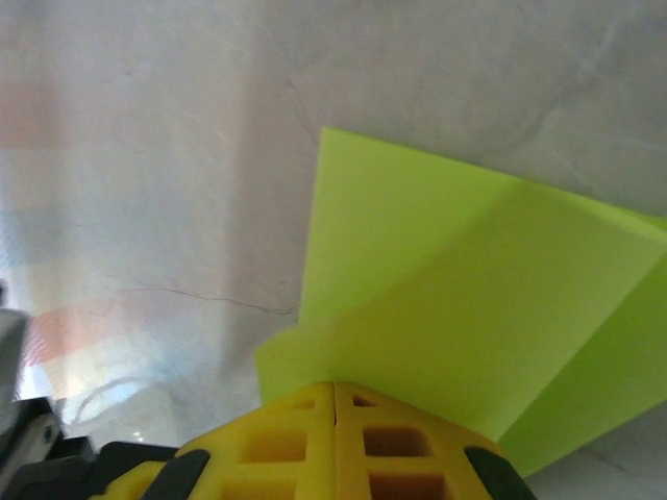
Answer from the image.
Question: So which is further, the point at column 318, row 315 or the point at column 140, row 227? Tell me briefly.
Answer: The point at column 140, row 227 is further.

Question: Range to the point at column 306, row 194? Tell me briefly.
Answer: 100 mm.

Question: Camera-to-point at column 391, row 71 range? Use a full sentence.
Answer: The camera is 78 mm from the point at column 391, row 71.

